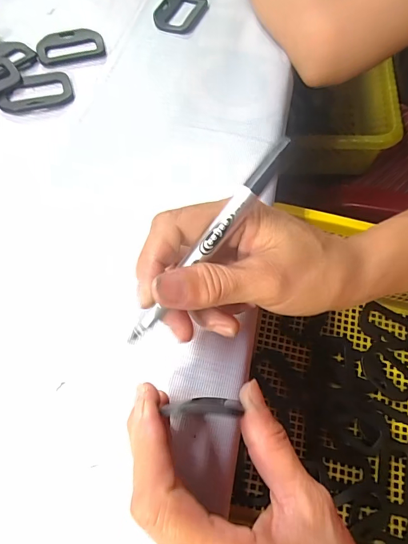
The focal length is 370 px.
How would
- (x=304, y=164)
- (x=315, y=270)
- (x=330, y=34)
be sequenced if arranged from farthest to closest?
(x=304, y=164), (x=330, y=34), (x=315, y=270)

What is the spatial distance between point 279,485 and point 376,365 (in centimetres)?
29.1

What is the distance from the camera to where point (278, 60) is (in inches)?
13.82

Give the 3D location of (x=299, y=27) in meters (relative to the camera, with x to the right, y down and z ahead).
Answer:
(0.083, -0.210, 0.326)

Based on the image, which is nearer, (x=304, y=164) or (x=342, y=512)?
(x=342, y=512)

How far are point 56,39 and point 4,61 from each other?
58 mm

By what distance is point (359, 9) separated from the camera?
1.005ft

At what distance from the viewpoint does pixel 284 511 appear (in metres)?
0.15

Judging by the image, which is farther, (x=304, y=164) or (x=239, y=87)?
(x=304, y=164)

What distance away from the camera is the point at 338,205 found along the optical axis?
522 millimetres

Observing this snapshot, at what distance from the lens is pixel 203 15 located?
14.80 inches

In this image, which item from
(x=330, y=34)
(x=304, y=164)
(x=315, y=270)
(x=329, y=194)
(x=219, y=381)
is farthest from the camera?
(x=304, y=164)

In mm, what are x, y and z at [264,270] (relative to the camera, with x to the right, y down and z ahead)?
(28, 0, 169)

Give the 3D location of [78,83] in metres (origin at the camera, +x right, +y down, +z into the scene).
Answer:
(-0.111, -0.166, 0.330)

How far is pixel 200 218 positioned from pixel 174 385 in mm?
102

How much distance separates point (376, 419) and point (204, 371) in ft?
0.78

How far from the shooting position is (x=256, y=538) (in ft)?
0.43

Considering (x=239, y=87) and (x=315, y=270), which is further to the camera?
(x=239, y=87)

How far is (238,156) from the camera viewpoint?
0.31 meters

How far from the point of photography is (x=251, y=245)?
0.596ft

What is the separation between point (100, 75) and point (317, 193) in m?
0.32

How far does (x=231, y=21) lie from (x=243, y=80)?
90mm

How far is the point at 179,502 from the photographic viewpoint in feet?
0.42
